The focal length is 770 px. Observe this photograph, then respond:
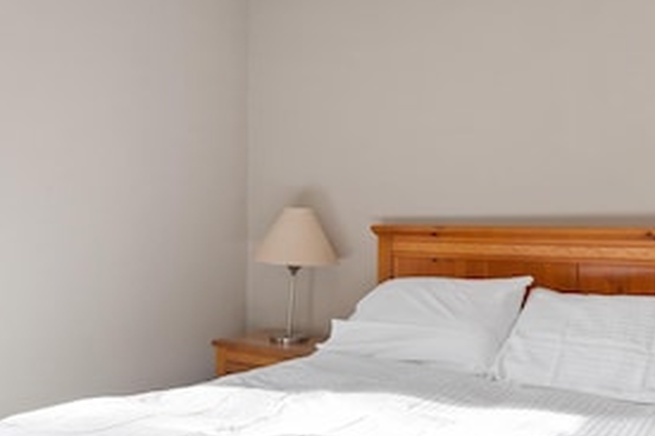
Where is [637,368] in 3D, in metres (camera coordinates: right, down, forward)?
(0.89, 0.43, 2.29)

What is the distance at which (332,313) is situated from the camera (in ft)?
12.1

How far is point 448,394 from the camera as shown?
88.9 inches

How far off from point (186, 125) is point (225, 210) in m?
0.49

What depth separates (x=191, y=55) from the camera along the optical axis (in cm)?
363

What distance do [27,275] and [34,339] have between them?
252 mm

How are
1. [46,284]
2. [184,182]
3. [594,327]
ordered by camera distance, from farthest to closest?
1. [184,182]
2. [46,284]
3. [594,327]

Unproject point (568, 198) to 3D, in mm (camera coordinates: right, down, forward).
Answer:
(927, -77, 3046)

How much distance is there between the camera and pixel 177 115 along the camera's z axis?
11.6ft

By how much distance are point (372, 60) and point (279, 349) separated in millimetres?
1374

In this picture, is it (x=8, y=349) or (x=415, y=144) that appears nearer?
(x=8, y=349)

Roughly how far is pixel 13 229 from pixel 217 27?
1.53m

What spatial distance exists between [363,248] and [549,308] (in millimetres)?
1133

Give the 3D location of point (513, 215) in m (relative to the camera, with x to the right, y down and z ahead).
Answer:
(0.75, -0.01, 3.17)

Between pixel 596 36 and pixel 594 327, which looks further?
pixel 596 36

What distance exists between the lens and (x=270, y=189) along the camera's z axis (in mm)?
3895

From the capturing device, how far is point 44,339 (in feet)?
9.66

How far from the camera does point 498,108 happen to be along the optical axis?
321 cm

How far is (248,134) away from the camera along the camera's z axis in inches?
156

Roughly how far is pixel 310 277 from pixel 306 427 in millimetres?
1927

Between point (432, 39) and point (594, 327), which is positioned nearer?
point (594, 327)

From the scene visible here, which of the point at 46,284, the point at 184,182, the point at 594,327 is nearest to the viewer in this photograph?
the point at 594,327

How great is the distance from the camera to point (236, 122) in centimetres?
390
